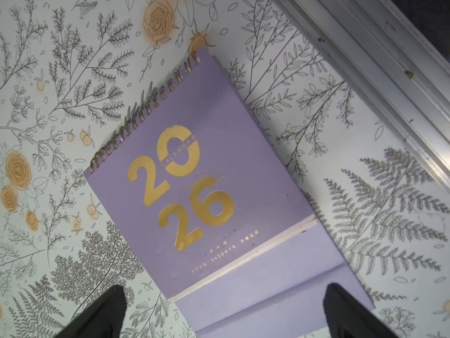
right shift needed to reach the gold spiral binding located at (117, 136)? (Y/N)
N
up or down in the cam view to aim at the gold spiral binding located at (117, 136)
up
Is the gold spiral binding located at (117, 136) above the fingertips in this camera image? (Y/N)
Y
